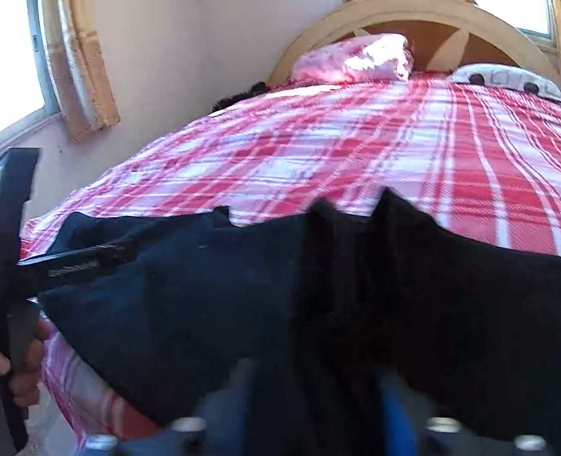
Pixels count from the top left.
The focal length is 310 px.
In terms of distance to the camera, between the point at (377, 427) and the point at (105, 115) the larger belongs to the point at (105, 115).
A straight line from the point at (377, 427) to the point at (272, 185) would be 30 cm long.
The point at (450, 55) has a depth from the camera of 137 cm.
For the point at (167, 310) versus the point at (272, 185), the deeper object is the point at (272, 185).
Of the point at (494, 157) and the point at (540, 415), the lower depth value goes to the point at (540, 415).
